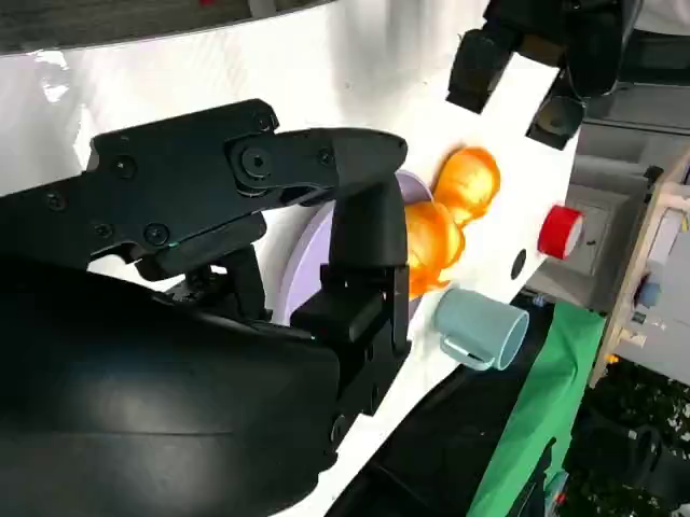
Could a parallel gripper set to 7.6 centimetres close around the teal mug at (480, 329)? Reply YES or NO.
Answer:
NO.
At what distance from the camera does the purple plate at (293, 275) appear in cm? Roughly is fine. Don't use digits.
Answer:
Twenty-eight centimetres.
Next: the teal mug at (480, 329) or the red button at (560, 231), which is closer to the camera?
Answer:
The teal mug.
